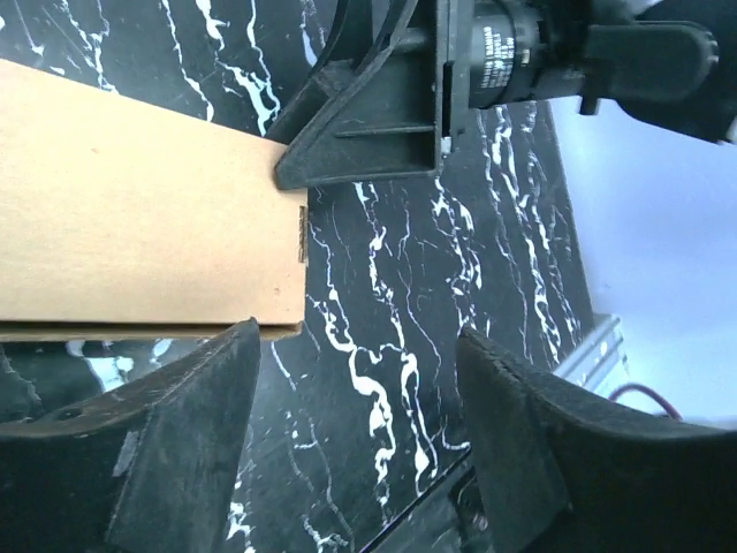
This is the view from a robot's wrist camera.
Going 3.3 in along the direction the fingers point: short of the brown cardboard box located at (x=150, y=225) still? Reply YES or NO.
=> NO
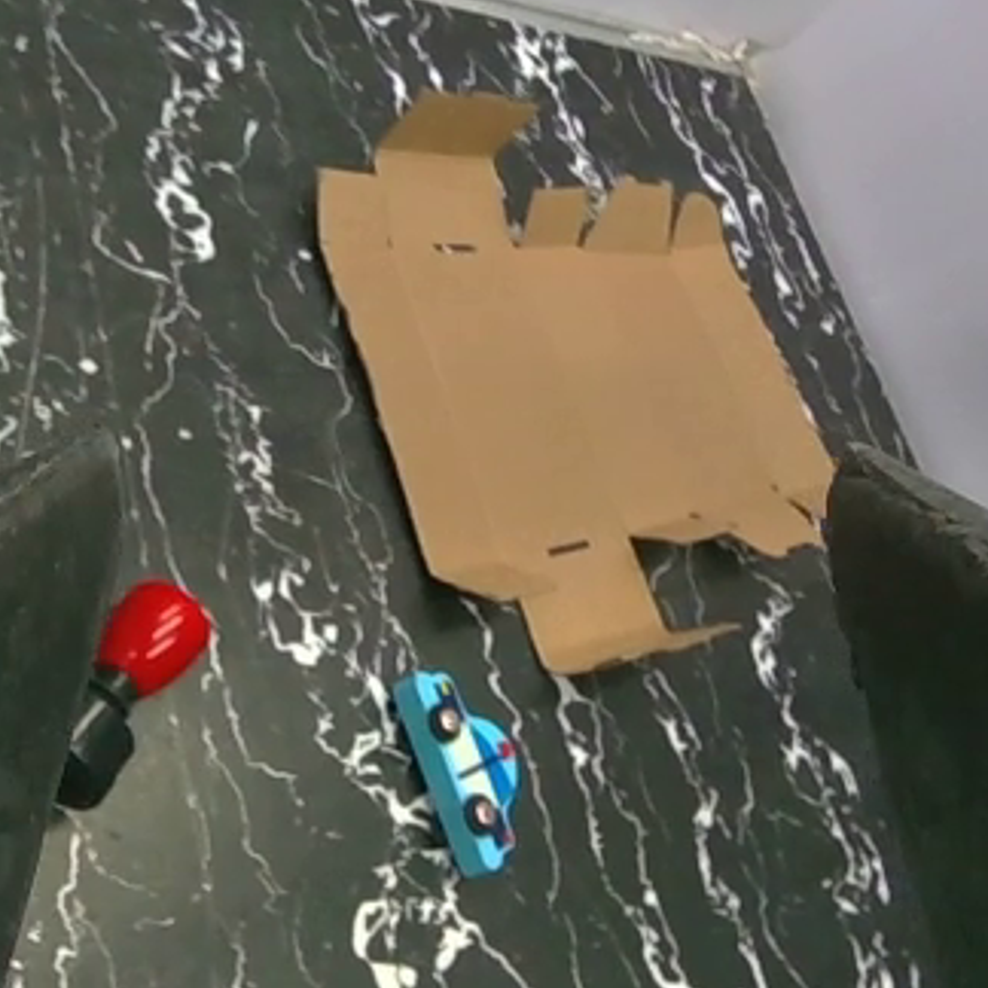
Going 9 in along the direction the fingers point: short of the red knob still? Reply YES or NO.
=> NO
